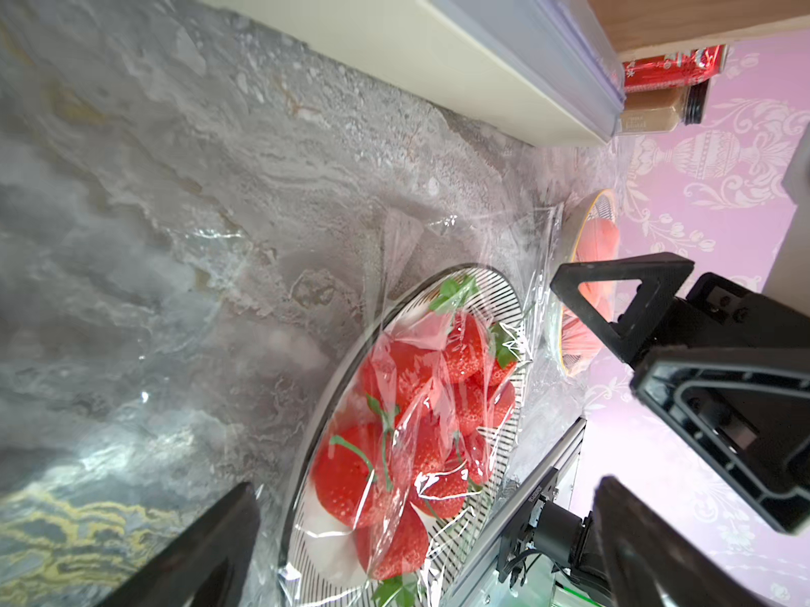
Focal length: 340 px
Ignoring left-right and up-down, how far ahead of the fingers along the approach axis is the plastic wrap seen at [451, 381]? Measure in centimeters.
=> 8 cm
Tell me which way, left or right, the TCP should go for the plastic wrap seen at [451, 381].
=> right
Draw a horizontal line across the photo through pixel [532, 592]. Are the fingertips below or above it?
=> above
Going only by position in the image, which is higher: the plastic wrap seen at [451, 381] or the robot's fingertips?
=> the plastic wrap seen at [451, 381]
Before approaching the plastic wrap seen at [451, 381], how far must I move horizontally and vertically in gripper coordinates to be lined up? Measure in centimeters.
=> 1 cm right; 3 cm down
